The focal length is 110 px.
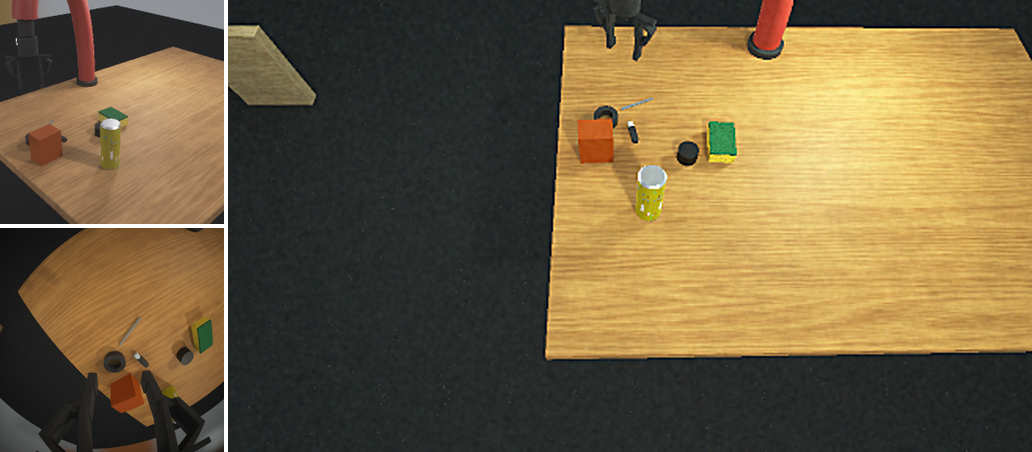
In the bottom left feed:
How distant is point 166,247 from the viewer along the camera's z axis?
17.5 centimetres

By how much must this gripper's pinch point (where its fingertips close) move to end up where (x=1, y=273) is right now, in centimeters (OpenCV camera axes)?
(-144.2, -92.8, 62.4)

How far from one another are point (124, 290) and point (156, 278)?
0.080 metres

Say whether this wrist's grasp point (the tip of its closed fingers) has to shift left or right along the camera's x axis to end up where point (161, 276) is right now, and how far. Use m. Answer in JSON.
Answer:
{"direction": "right", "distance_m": 0.102}

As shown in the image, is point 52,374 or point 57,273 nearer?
point 57,273

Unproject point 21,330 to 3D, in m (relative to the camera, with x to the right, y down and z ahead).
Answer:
(-1.159, -0.123, 1.096)

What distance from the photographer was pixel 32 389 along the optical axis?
155.8 centimetres

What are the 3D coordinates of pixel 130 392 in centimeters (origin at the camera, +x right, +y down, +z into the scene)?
(4.7, 12.9, 25.1)

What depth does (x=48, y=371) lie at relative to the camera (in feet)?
4.443

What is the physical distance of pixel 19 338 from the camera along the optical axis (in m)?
1.142

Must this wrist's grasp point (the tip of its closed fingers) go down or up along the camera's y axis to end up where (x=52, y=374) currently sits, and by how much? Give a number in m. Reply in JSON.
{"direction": "down", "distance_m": 0.440}

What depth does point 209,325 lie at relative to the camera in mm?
218

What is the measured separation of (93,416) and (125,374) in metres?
2.124

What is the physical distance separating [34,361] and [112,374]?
1.481 meters

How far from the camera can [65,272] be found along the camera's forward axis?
20.0 centimetres

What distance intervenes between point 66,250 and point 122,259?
0.129 metres

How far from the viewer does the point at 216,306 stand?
0.228 m

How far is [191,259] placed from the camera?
7.11 inches

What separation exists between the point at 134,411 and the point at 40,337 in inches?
49.10

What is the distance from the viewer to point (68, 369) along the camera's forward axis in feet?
4.373

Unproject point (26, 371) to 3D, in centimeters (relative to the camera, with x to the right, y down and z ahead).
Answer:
(-137.4, 51.6, 137.7)

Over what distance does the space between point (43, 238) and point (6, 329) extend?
1.281 metres

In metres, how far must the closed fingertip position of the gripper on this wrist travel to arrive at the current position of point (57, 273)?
0.246

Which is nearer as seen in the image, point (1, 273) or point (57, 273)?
point (57, 273)
